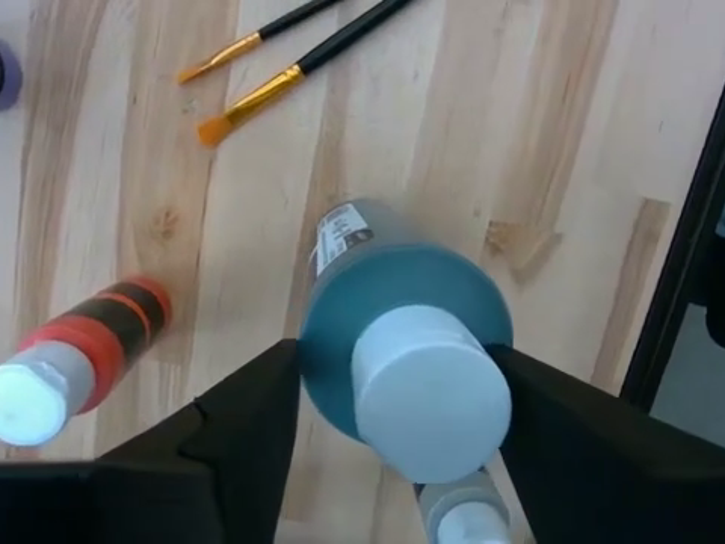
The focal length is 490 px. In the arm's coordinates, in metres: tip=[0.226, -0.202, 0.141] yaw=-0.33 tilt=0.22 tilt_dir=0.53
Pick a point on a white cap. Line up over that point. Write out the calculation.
White cap: at (432, 399)
Spot straight below the gripper: (394, 361)
Error right in the picture ≈ 0.000 m
Error up in the picture ≈ 0.003 m
Picture right, in the arm's axes = (cos(yaw), sin(yaw)) = (cos(-0.33), sin(-0.33)) = (0.946, -0.324)
Picture up, in the arm's axes = (-sin(yaw), cos(yaw)) = (0.324, 0.946)
Move = error right × picture right + error up × picture up = 0.000 × (0.946, -0.324) + 0.003 × (0.324, 0.946) = (0.001, 0.003) m
Goal = tip + move = (0.226, -0.202) + (0.001, 0.003) = (0.227, -0.199) m
Distance to move = √(0.001² + 0.003²) = 0.003 m
Lined up before the move (within 0.02 m)? 0.003 < 0.02, so yes
